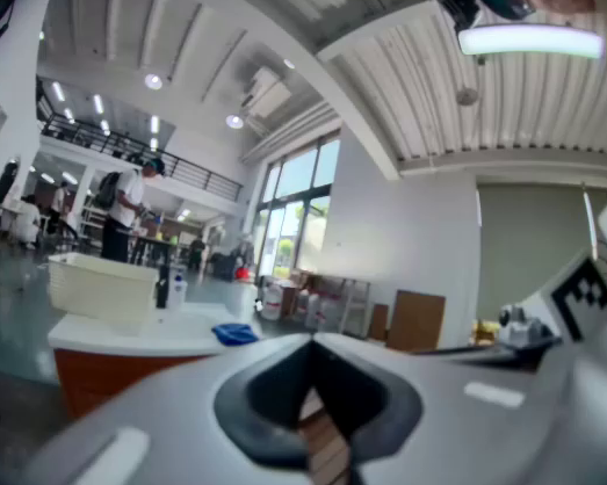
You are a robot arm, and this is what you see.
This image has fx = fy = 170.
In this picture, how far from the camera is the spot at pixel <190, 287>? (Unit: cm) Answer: 301.2
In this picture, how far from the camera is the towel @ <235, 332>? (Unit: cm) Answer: 51.1
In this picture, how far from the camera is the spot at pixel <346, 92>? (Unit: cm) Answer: 129.9
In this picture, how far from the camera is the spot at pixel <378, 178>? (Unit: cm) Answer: 263.8
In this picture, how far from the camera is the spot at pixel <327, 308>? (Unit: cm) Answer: 200.8
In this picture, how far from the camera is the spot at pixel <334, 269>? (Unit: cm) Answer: 278.3
